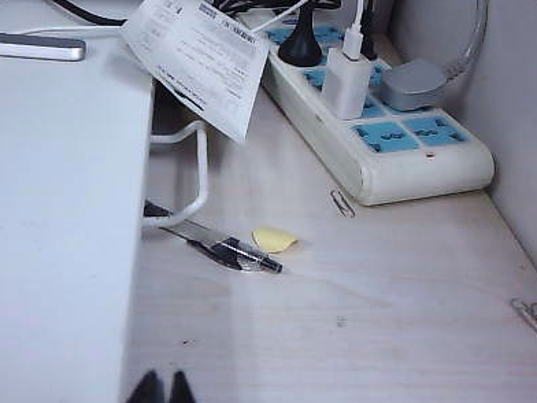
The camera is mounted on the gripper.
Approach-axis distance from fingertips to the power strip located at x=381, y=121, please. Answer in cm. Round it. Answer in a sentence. The remaining forward travel before the fingers are even with the power strip located at x=381, y=121 is 32 cm.
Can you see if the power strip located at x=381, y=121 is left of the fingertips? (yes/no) No
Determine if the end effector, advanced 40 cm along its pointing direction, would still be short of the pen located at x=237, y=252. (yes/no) No
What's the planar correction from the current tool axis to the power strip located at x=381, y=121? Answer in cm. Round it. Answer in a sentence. To line the gripper up with the power strip located at x=381, y=121 in its own frame, it should move 11 cm to the right and 13 cm down.
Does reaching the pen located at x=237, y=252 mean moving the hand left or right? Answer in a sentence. Relative to the gripper, the pen located at x=237, y=252 is on the right.
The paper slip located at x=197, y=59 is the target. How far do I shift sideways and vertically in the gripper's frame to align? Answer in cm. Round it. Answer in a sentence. The sideways and vertical offset from the gripper's axis to the paper slip located at x=197, y=59 is 2 cm to the left and 10 cm down.
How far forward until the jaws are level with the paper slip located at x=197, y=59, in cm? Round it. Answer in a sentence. Only counting the approach direction, the paper slip located at x=197, y=59 is forward of the fingertip plane by 34 cm.
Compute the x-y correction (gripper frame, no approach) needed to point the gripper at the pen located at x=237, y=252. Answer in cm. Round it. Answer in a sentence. The alignment correction needed for the pen located at x=237, y=252 in gripper coordinates is 1 cm to the right and 16 cm down.
